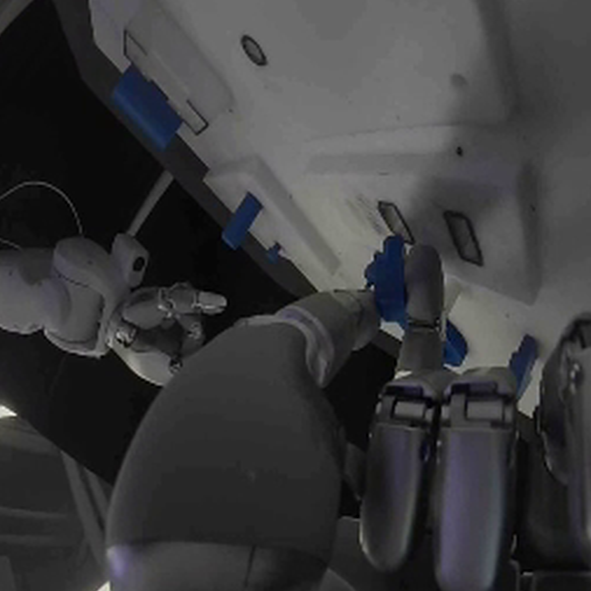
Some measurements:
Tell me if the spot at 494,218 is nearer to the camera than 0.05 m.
no
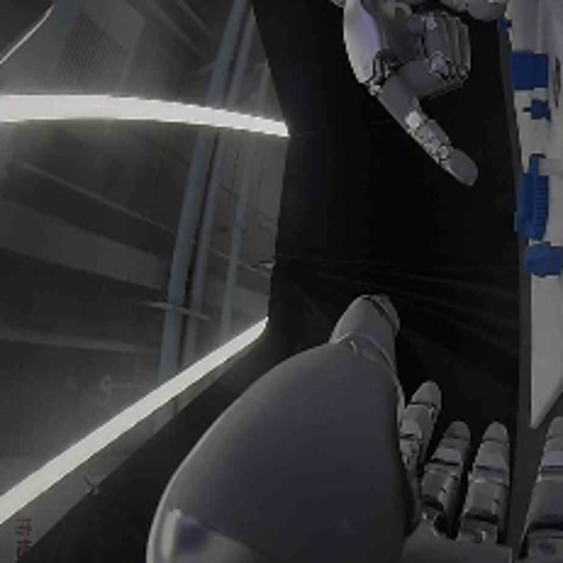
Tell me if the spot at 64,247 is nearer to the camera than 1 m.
no
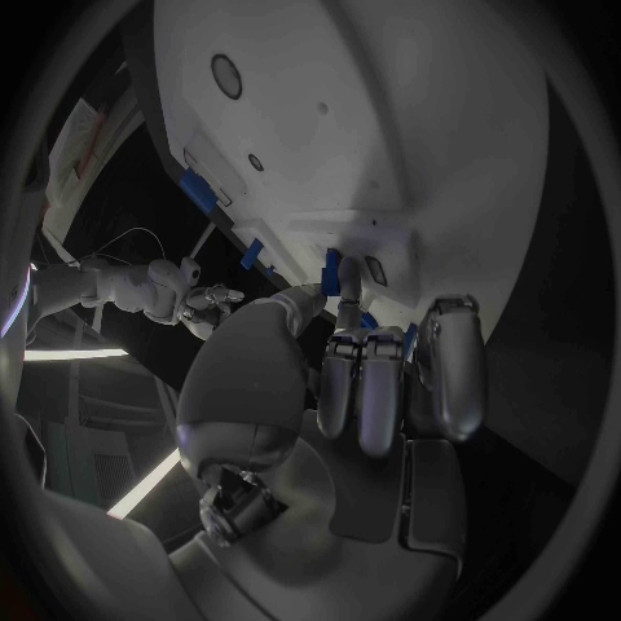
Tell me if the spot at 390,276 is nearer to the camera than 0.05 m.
no
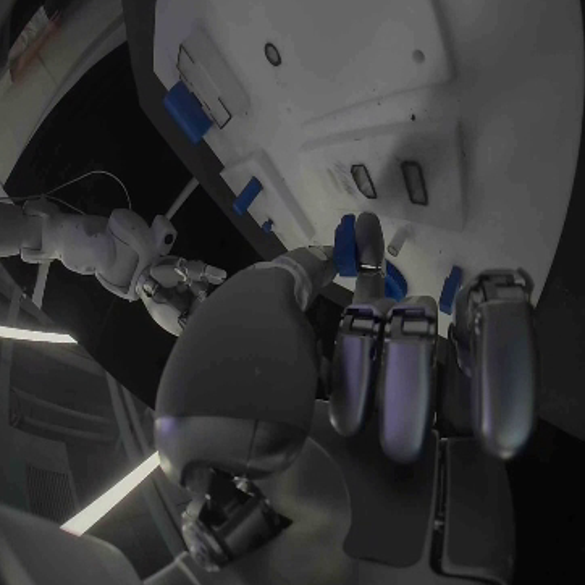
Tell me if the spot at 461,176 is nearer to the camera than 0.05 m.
no
